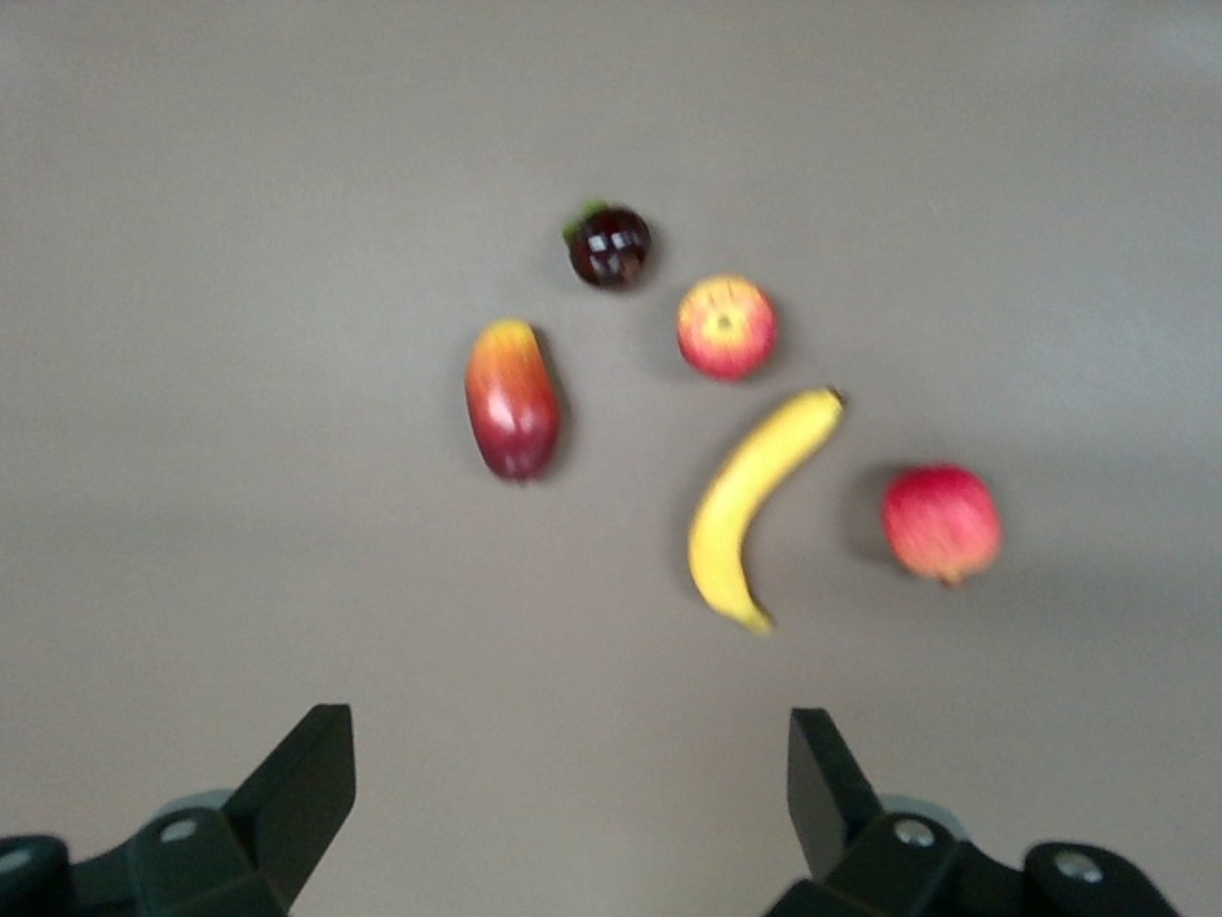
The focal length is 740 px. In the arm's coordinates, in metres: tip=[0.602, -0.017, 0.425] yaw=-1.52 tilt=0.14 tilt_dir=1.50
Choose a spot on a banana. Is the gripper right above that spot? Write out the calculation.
Banana: pixel (753, 503)
Going straight down, the gripper lands at: (679, 506)
Gap right in the image ≈ 0.056 m
Gap up in the image ≈ 0.007 m
Image right, in the arm's axes = (cos(yaw), sin(yaw)) = (cos(-1.52), sin(-1.52)) = (0.051, -0.999)
Image up, in the arm's axes = (-sin(yaw), cos(yaw)) = (0.999, 0.051)
Move = gap right × image right + gap up × image up = 0.056 × (0.051, -0.999) + 0.007 × (0.999, 0.051) = (0.010, -0.056) m
New position = tip + move = (0.602, -0.017) + (0.010, -0.056) = (0.612, -0.073) m
Length of the move = √(0.010² + (-0.056)²) = 0.057 m
Lined up (within 0.02 m)? 0.057 ≥ 0.02, so no
